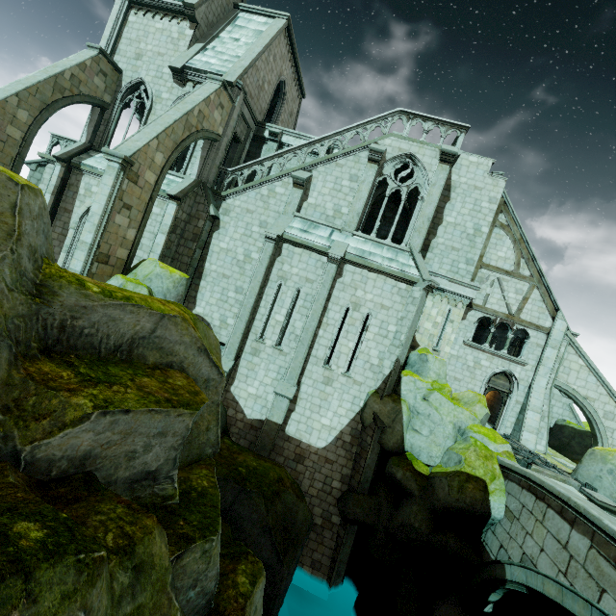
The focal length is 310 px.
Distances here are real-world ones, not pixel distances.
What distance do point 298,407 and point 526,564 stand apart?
8.90m

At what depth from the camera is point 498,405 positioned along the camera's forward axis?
64.7ft

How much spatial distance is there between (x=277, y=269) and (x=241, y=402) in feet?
21.5

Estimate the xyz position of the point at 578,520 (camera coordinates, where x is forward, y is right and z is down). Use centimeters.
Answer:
(719, 632, 495)

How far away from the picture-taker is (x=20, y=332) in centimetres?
457

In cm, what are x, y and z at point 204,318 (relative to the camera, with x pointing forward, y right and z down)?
(1625, -546, 53)

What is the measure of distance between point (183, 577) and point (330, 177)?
15.7 metres

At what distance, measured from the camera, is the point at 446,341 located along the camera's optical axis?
16625 millimetres

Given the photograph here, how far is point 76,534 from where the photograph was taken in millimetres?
2705

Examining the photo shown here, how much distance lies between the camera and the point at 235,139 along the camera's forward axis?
17.8 m

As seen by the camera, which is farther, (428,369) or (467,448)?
(428,369)

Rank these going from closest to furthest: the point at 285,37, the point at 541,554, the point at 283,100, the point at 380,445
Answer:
the point at 541,554 < the point at 380,445 < the point at 285,37 < the point at 283,100

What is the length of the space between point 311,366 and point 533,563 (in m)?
9.37

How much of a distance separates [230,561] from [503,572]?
7786 mm

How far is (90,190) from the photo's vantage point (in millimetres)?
16047

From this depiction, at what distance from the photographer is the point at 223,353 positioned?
14344mm

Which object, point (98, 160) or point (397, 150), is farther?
point (98, 160)

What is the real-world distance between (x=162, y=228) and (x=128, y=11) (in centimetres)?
1303

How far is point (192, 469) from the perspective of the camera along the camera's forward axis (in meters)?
6.54

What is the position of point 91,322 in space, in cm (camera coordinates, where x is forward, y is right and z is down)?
(554, -388, 27)

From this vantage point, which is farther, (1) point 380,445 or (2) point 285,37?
(2) point 285,37

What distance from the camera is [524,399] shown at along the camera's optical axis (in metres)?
16.8

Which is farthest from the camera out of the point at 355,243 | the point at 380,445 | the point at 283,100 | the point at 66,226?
the point at 283,100
